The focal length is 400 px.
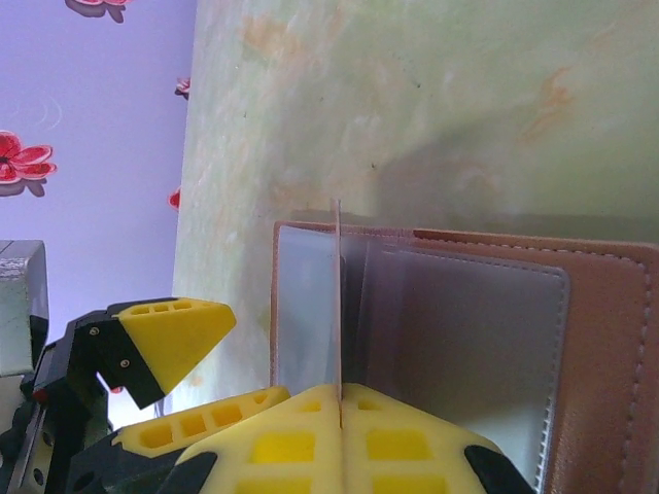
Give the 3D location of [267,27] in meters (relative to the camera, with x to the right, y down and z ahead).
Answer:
(-0.043, -0.144, 0.260)

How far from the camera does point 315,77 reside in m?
0.19

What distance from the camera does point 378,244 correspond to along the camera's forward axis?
13.2 centimetres

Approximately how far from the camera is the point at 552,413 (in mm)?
78

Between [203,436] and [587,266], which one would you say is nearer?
[587,266]

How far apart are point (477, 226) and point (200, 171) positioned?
1.276ft

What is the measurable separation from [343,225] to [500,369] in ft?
0.27

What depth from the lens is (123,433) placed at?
0.436ft

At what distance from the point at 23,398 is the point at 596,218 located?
0.729 feet

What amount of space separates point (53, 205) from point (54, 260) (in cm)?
7.9

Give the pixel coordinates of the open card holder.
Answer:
(608,341)

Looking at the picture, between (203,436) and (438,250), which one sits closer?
(438,250)

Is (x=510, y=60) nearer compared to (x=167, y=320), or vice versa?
(x=510, y=60)

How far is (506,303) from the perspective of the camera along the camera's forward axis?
3.51 inches

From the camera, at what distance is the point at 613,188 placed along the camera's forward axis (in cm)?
7.2

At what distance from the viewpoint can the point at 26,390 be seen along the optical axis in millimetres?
176

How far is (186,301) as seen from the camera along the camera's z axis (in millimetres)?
248

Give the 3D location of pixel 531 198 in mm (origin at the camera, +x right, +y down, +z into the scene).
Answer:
(43, -11, 86)
